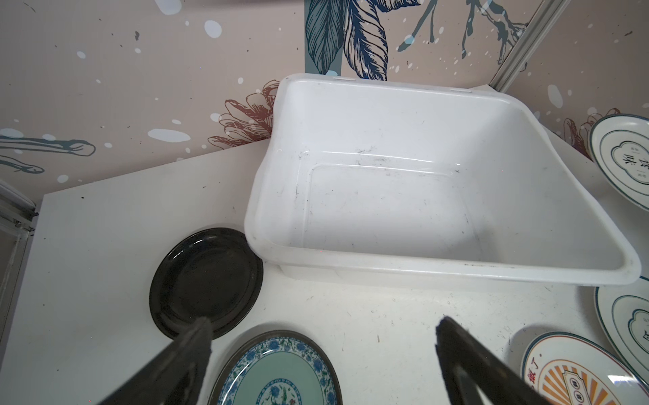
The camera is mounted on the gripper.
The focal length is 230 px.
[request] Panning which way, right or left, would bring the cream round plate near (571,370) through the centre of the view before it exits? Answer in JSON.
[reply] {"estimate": "right"}
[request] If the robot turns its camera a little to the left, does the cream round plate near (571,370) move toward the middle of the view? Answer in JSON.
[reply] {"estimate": "no"}
